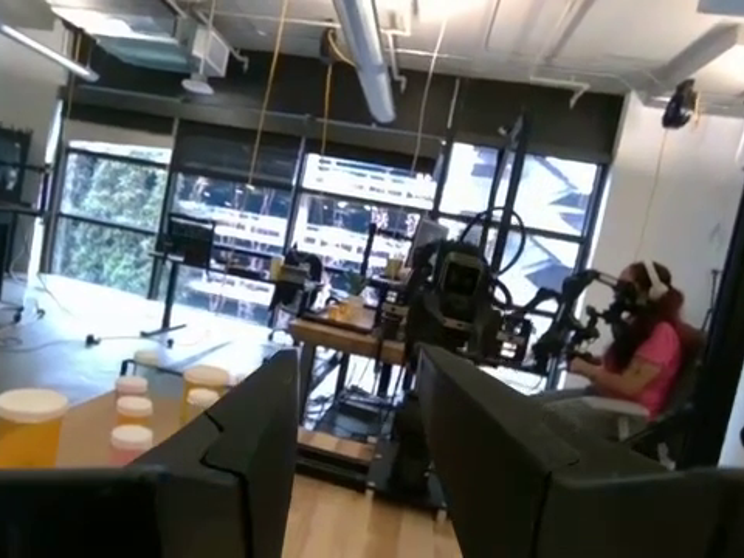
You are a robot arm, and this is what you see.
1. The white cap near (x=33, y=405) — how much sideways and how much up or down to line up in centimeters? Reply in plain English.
20.3 cm left and 14.1 cm down.
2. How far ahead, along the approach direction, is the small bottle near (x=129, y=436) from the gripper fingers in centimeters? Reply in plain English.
About 18.6 cm.
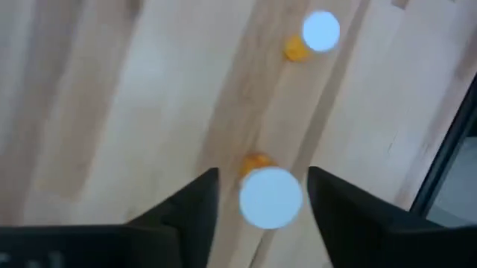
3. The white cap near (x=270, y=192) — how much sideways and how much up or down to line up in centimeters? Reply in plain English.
1.2 cm right and 4.3 cm down.
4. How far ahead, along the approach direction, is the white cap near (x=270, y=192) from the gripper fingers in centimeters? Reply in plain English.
About 5.5 cm.
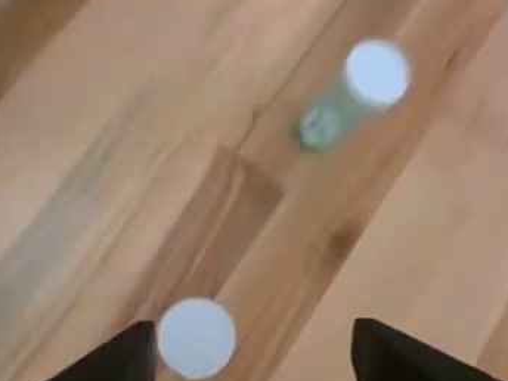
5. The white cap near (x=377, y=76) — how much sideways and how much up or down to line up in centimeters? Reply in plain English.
5.4 cm right and 5.9 cm up.
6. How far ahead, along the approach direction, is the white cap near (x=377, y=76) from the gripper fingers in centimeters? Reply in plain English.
About 9.9 cm.
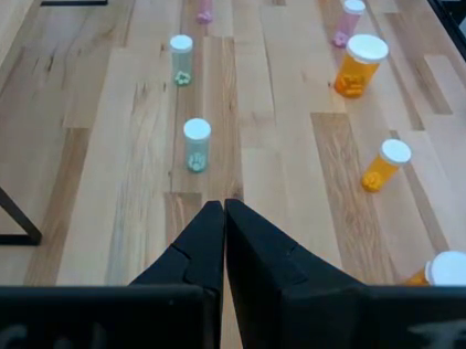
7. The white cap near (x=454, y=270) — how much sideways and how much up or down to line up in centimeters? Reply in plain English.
18.8 cm right and 11.8 cm down.
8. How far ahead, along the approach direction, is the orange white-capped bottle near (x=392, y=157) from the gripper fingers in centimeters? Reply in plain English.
About 21.3 cm.
